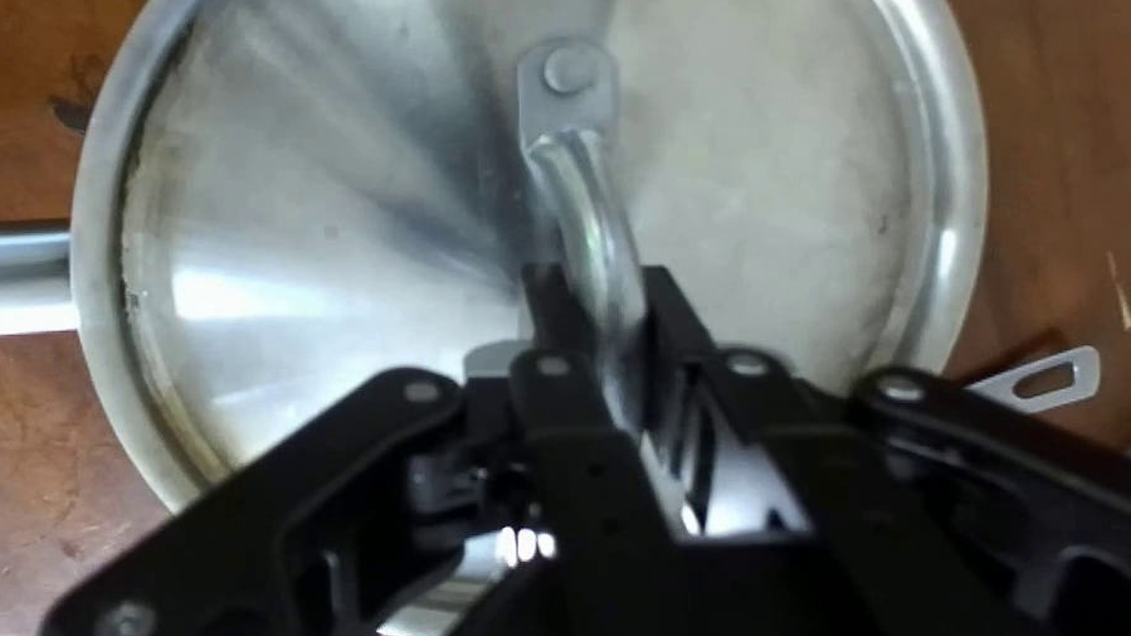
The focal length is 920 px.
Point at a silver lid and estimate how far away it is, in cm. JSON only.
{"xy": [326, 193], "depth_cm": 18.0}
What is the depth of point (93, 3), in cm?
25.0
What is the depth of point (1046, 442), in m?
0.11
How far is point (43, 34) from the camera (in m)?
0.25
